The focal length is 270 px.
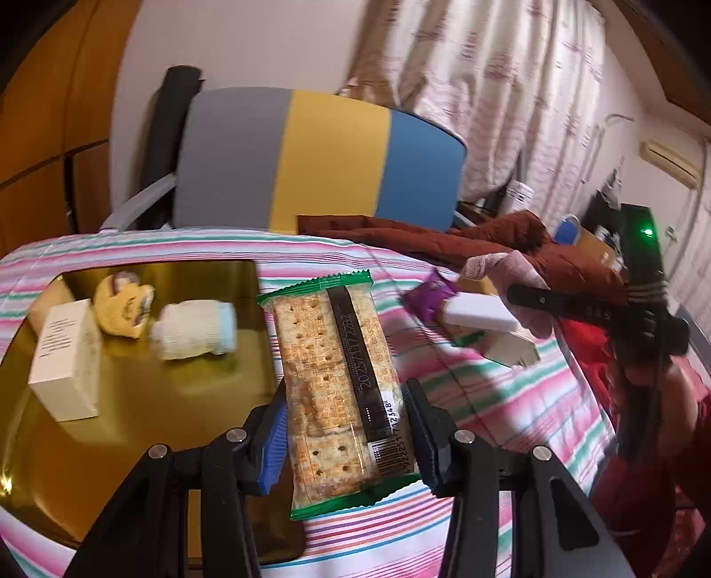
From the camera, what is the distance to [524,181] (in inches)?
43.78

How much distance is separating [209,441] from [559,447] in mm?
359

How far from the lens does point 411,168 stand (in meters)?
0.948

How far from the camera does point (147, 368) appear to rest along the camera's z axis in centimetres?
19.8

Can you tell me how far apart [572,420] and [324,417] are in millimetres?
365

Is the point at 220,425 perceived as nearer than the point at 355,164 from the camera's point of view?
Yes

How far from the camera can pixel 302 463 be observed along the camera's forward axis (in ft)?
0.281

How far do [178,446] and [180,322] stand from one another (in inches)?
4.00

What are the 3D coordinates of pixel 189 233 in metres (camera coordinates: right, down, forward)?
(-0.282, -0.135, 0.407)

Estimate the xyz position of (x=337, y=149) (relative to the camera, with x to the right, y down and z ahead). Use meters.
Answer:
(-0.044, -0.570, 0.851)

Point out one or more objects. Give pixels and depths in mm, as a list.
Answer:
- cracker pack (339, 387): 103 mm
- gold tray (133, 413): 161 mm

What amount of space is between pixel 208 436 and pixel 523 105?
5.329ft

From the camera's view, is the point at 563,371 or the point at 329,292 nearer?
the point at 329,292

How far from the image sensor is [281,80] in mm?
821

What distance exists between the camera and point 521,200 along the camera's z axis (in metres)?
1.067

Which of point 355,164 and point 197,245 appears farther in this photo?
point 355,164

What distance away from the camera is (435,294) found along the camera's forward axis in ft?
1.115

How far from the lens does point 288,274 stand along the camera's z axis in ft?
1.203
